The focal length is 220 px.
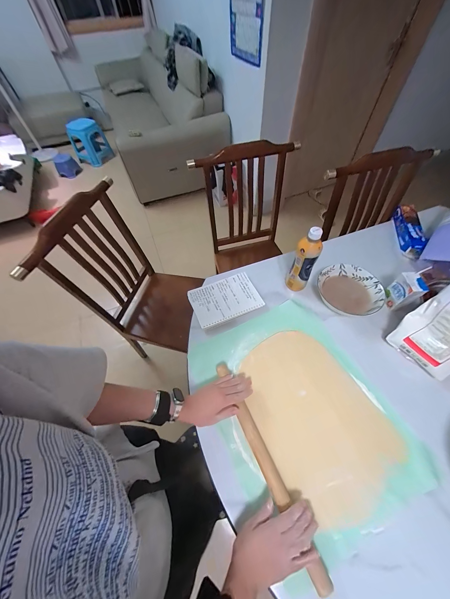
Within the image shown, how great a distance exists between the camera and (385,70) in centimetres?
145.4

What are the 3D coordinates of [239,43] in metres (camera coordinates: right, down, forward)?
(0.095, -1.639, 1.391)

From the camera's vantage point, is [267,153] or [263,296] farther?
[267,153]

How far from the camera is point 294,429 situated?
0.491 meters

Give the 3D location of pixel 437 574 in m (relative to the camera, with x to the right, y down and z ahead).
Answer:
(0.354, 0.459, 0.364)

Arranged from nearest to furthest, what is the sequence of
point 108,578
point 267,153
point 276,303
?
point 108,578, point 276,303, point 267,153

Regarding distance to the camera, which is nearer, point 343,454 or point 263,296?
point 343,454

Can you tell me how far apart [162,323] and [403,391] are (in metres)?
0.956

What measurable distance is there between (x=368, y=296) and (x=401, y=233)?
336 mm

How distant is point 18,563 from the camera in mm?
162

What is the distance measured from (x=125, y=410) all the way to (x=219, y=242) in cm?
100.3

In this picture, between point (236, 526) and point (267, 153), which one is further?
point (267, 153)

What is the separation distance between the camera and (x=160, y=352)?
4.553 ft

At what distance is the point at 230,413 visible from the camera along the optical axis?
1.534ft

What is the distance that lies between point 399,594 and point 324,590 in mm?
138

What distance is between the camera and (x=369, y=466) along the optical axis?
44.0 centimetres

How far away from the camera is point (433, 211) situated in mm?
871

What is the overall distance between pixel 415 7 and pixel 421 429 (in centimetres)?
218.3

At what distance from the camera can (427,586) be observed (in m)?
0.358

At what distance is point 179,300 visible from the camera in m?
1.132

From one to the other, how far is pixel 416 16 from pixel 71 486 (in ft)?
8.024

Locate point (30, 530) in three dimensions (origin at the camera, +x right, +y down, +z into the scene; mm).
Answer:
(-155, 184, 173)

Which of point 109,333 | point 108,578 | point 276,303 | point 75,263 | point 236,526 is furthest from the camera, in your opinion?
point 109,333
